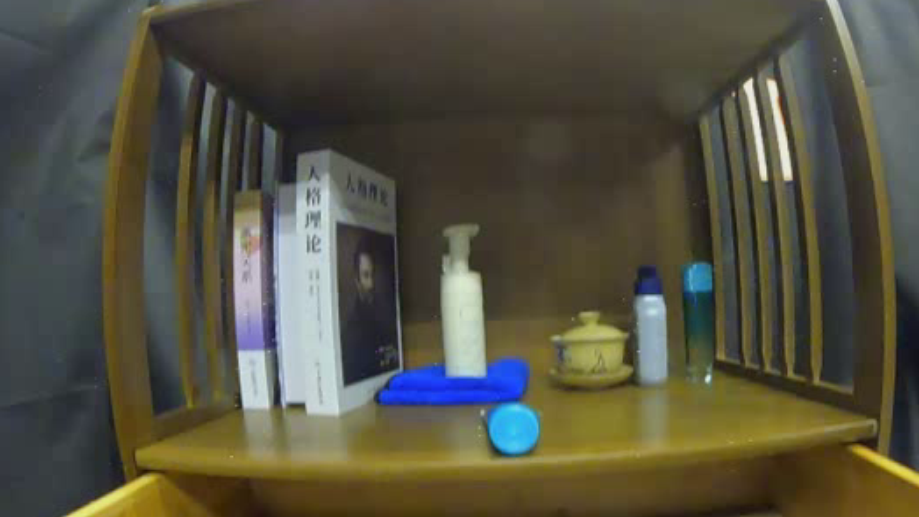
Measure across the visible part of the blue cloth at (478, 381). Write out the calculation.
True size ≈ 13.9 cm
Opposite edges: (384, 387), (529, 378)
Apparent size = √((529 - 384)² + (387 - 378)²) = 145 px
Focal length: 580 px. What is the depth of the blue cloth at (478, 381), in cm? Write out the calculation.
Depth = focal length × true size / apparent size = 580 × 13.9 / 145 = 55.6 cm
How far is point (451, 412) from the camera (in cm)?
49.0
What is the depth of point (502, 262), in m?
0.69
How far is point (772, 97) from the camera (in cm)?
48.8
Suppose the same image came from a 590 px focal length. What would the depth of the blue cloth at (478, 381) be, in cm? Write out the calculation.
Depth = focal length × true size / apparent size = 590 × 13.9 / 145 = 56.6 cm
